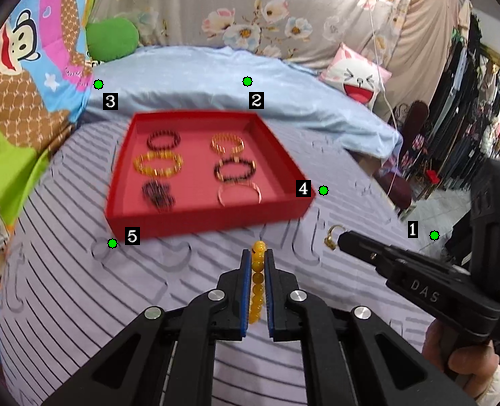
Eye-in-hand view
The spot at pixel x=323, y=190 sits 34.0 centimeters from the camera.
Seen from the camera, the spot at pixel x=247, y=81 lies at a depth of 61.5 centimeters.
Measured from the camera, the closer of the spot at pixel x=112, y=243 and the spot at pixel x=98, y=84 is the spot at pixel x=112, y=243.
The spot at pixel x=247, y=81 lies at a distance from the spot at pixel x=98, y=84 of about 49.0 centimeters.
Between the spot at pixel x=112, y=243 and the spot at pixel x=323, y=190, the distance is 32.5 centimeters.
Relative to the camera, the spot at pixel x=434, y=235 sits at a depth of 163.2 centimeters.
